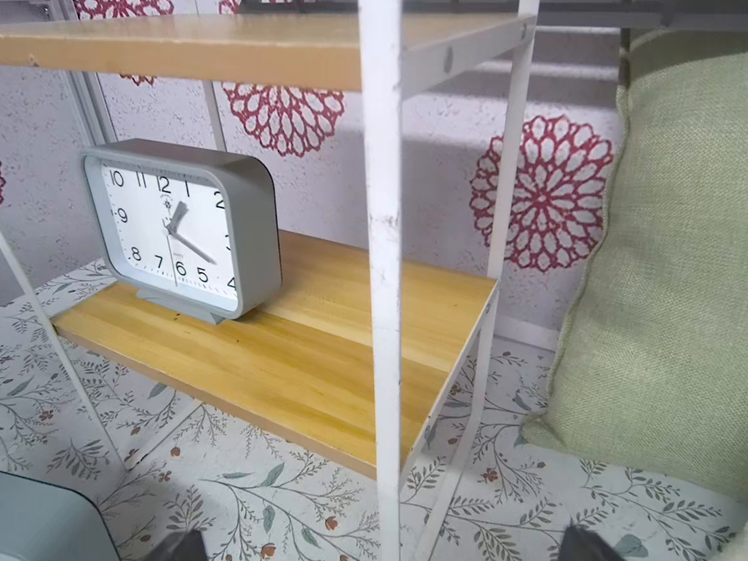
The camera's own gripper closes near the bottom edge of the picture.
Input: how do i move the hand so it points straight at the grey clock at pixel (183, 202), left/right and up/down
(in mm)
Output: Left 138 millimetres, up 20 millimetres.
Input: How far ahead of the fingertips, along the gripper's axis, is the grey clock at pixel (183, 202) in mm?
Output: Approximately 231 millimetres.
